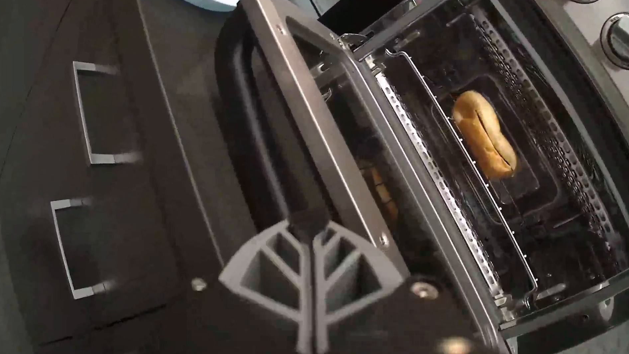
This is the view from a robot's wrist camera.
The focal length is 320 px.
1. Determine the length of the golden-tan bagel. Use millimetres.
100
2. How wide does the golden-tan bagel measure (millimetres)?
38
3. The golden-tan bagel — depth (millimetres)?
337
